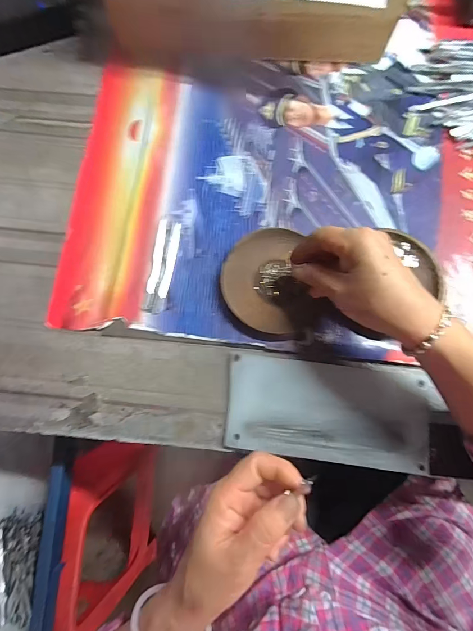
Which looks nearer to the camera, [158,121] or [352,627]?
[352,627]

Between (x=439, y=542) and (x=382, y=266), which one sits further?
(x=439, y=542)

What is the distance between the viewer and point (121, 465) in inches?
25.27

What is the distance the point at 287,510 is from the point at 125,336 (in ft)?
0.74

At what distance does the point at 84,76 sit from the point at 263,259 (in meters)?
0.34

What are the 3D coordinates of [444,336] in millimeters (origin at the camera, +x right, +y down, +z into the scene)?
(151, 15, 233)

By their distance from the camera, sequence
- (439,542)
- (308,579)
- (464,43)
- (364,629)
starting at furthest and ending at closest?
(464,43) > (439,542) > (308,579) > (364,629)

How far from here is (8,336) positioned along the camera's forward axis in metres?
0.34

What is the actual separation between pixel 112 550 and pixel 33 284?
33.32 inches

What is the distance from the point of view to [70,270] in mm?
361

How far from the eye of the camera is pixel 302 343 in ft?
1.12

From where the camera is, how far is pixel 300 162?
390 mm

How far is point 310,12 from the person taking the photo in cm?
37.2

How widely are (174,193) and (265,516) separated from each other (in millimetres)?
340

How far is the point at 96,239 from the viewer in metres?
0.37

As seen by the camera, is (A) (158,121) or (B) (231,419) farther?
(A) (158,121)

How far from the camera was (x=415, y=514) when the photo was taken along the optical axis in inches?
14.46

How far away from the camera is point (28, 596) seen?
1.302 ft

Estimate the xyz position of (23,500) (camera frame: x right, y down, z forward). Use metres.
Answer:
(-0.300, 0.260, 0.452)

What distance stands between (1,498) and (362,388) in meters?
0.51

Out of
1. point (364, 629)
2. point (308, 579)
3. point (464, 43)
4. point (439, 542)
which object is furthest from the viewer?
point (464, 43)

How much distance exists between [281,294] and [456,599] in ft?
1.24

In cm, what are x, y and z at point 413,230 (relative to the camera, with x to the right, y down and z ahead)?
(20.6, -9.8, 37.3)
